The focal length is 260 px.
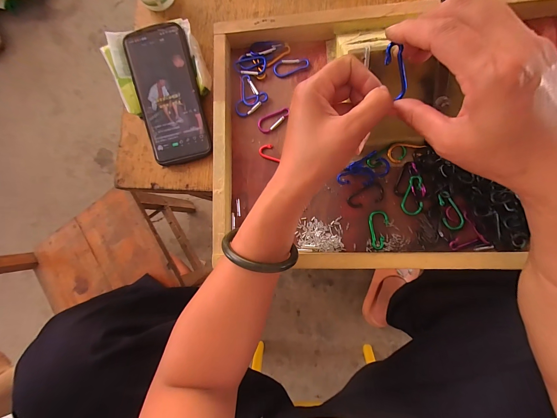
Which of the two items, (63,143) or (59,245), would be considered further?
(63,143)

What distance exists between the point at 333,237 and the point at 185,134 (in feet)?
0.758

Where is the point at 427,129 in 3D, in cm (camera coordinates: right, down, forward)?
(11.0, -5.9, 18.9)

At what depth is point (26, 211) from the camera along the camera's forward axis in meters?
0.949

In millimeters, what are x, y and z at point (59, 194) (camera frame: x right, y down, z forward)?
(-791, -52, 924)

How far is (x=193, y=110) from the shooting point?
333mm

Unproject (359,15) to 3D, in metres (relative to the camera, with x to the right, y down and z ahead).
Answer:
(0.096, -0.230, 0.305)

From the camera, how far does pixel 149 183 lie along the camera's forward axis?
1.157ft

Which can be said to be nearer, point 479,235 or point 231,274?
point 231,274

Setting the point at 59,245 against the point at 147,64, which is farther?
the point at 59,245

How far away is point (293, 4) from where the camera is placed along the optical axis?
0.358 meters

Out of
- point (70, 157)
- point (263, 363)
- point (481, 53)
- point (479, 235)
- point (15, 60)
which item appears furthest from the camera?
point (15, 60)

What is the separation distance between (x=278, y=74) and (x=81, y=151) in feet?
3.201

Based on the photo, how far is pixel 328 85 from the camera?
203 mm

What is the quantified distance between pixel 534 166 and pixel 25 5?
5.602 ft

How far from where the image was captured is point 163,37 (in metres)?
0.325

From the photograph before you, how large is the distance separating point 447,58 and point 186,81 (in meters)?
0.289

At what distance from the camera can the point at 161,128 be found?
13.34 inches

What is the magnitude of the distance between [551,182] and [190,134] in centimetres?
34.4

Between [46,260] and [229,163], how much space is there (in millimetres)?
567

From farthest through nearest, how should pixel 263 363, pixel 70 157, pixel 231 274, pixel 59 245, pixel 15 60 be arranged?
pixel 15 60 > pixel 70 157 > pixel 263 363 > pixel 59 245 > pixel 231 274

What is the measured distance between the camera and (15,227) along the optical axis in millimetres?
930

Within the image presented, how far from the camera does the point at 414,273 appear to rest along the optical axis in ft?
2.297
